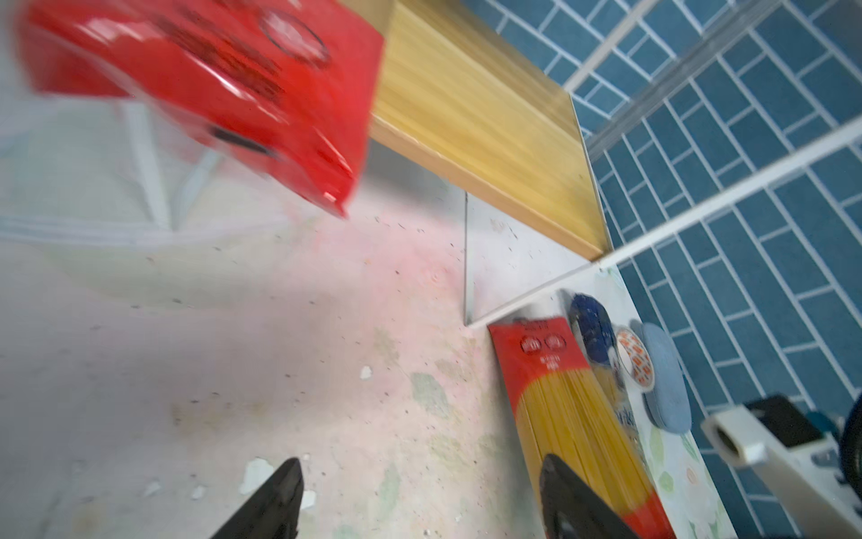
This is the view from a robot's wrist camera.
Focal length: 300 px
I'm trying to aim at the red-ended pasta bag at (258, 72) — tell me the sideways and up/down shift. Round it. 5 cm left, 10 cm up
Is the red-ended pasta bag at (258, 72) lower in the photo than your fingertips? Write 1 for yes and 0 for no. 0
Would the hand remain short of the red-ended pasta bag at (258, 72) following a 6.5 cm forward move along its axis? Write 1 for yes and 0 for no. 0
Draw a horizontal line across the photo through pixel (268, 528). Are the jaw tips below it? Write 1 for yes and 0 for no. 0
